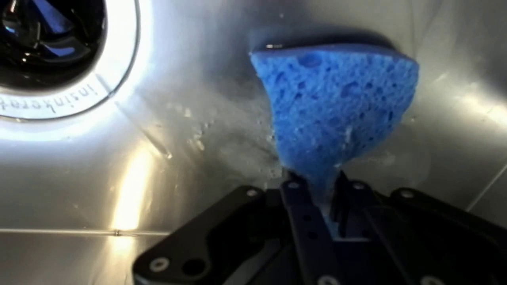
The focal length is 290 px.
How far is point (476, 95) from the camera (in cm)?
15.8
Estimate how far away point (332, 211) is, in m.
0.141
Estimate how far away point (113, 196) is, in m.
0.175
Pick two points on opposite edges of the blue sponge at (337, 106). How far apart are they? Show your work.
Physical span ≈ 5.6 cm
Opposite edges: (333, 45), (342, 162)
Span in pixels = √((342 − 333)² + (162 − 45)²) = 117 px
